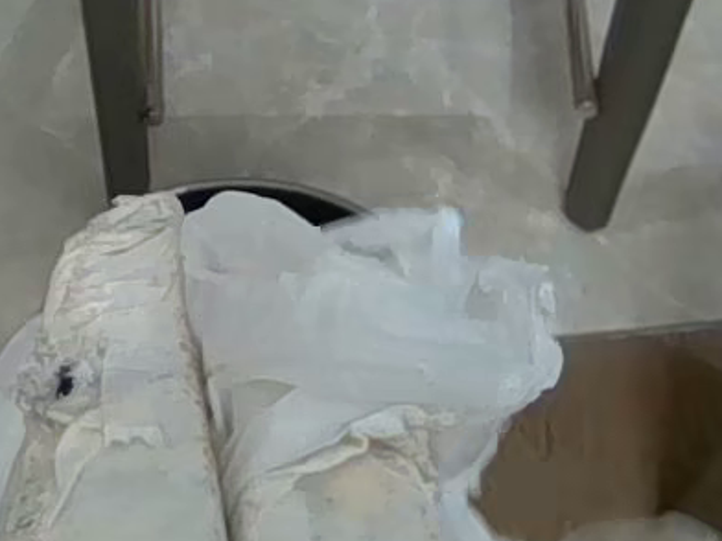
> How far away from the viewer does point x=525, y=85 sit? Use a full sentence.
The distance from the camera to point x=525, y=85 is 42.1 inches.
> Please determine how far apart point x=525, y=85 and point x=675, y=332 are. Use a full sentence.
The real-world distance between point x=525, y=85 and point x=675, y=332 is approximately 10.1 inches.
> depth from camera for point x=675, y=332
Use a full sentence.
The camera is separated from point x=675, y=332 by 37.0 inches.
